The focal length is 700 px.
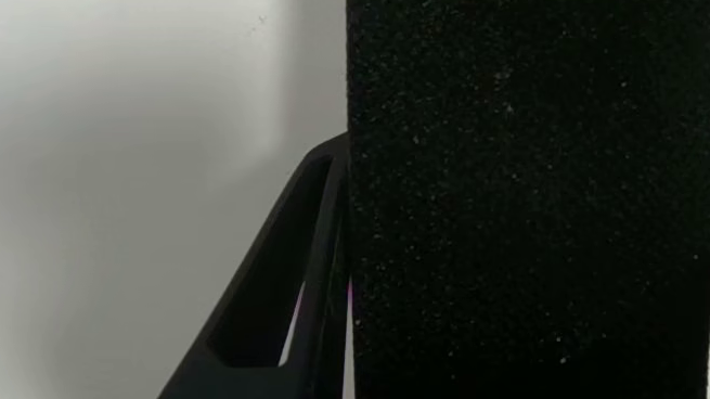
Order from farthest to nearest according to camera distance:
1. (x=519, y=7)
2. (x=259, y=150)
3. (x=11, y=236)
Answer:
(x=11, y=236) > (x=259, y=150) > (x=519, y=7)

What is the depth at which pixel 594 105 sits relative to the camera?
8.1 cm

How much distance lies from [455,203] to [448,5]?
0.95 inches

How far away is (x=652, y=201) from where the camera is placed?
83 millimetres

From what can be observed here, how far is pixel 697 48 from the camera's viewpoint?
0.078 meters

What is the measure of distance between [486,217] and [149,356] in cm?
10.8

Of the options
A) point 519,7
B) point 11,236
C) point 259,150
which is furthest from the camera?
point 11,236

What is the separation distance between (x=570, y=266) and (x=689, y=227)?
0.016 m

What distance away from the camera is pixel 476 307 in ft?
0.294

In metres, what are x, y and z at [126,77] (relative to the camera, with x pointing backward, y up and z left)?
(-0.151, 0.025, 0.046)

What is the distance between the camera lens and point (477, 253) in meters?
0.088

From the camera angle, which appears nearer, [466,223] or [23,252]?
[466,223]

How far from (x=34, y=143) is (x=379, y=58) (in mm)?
105

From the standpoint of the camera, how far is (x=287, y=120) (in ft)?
0.469

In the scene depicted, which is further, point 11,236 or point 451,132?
point 11,236

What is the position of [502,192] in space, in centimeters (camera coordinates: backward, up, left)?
(-8.6, 0.1, -1.9)

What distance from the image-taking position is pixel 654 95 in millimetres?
80

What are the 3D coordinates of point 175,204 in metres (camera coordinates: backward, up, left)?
(-0.156, -0.001, 0.037)

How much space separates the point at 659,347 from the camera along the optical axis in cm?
8.6

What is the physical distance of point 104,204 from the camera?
0.161 meters

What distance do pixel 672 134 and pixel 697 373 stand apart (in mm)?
32

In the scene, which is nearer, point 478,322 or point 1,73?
point 478,322
